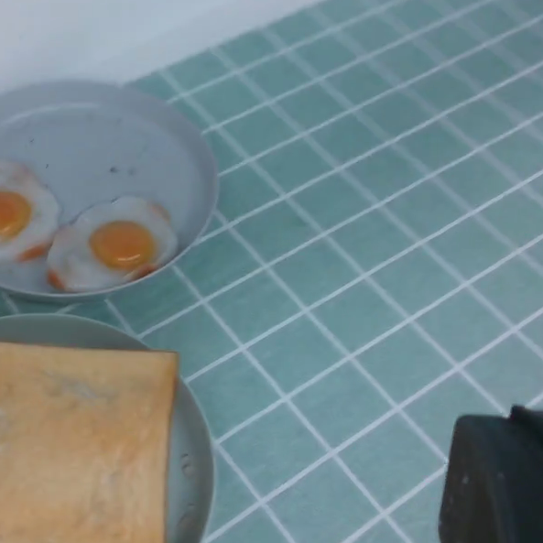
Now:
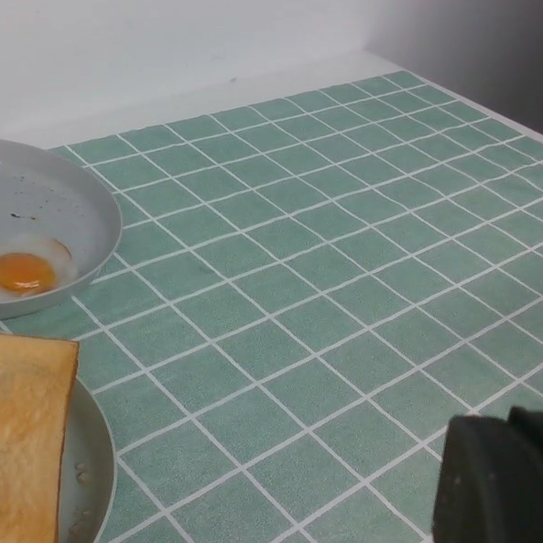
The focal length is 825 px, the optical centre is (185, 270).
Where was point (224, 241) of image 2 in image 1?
[321, 183]
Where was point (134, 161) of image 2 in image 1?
[229, 83]
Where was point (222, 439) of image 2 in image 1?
[314, 421]
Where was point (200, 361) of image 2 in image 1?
[294, 333]
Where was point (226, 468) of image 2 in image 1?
[318, 453]
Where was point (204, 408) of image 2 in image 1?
[298, 388]
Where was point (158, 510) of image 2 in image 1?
[255, 500]
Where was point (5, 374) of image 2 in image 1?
[113, 392]
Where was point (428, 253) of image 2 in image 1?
[536, 182]
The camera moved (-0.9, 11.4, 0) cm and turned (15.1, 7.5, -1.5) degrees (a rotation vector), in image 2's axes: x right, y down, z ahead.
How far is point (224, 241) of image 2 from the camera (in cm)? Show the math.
Same point in image 1: (321, 183)
Lens distortion: small
Without the rotation = (321, 183) rotated by (-15.1, -7.5, 1.5) degrees = (211, 404)
Shift in y = 404 - 241 = 163 px
Pixels from centre = 404 - 270 = 134 px
Depth = (focal length · move down - pixels from centre · move ahead) / shift = (825 · 11.4 - 134 · 0) / 163 = (9405 - 0) / 163 = 9405 / 163 = 57.7 cm
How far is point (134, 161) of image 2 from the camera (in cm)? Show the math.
Same point in image 1: (229, 83)
Lens distortion: small
Without the rotation = (229, 83) rotated by (-15.1, -7.5, 1.5) degrees = (122, 304)
Shift in y = 304 - 161 = 143 px
Pixels from centre = 304 - 270 = 34 px
Depth = (focal length · move down - pixels from centre · move ahead) / shift = (825 · 11.4 - 34 · 0) / 143 = (9405 - 0) / 143 = 9405 / 143 = 65.8 cm
